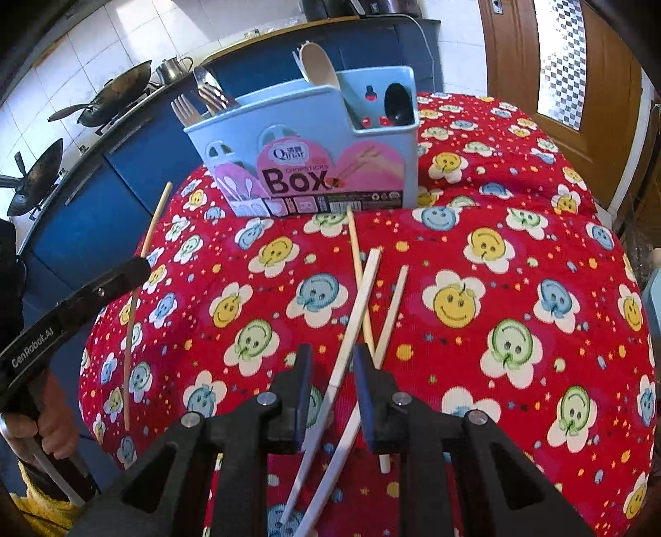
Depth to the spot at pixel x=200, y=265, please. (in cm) 22.2 centimeters
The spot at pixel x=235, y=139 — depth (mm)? 162 millimeters
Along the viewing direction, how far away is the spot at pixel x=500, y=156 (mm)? 192 millimeters
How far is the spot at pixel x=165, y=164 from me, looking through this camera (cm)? 54.8 centimeters
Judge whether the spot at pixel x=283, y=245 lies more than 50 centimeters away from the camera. No
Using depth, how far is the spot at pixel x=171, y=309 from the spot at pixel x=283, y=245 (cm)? 12.4 centimeters
